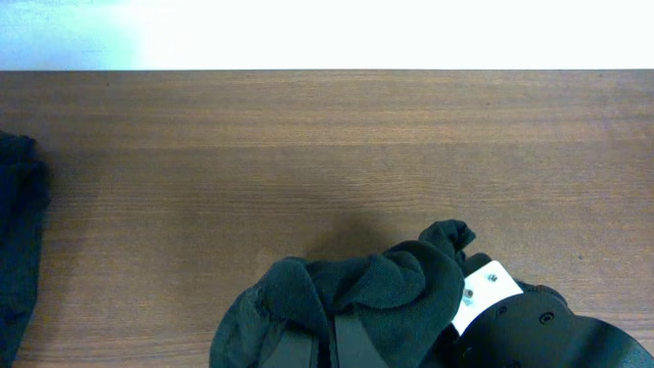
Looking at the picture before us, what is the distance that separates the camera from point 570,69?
1.872 ft

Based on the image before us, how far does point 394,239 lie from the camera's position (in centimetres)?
42.7

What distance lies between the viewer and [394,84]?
540 mm

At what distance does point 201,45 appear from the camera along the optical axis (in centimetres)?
49.8

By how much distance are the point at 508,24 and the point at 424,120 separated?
0.182 m

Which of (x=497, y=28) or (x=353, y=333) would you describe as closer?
(x=353, y=333)

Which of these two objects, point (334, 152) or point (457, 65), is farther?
point (457, 65)

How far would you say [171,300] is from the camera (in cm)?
38.4

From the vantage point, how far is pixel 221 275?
0.399 m

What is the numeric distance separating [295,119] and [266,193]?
5.08 inches

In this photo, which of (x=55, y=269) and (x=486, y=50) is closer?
(x=55, y=269)

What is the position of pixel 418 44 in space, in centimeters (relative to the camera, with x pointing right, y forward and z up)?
(14.1, 51.2, 21.7)

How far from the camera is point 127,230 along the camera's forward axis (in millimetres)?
418

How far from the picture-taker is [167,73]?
20.97 inches

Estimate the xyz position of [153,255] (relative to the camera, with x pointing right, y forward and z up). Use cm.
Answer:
(-21.4, 40.7, -8.7)

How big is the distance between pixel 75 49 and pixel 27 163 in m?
0.190

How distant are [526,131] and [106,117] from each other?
0.639 meters
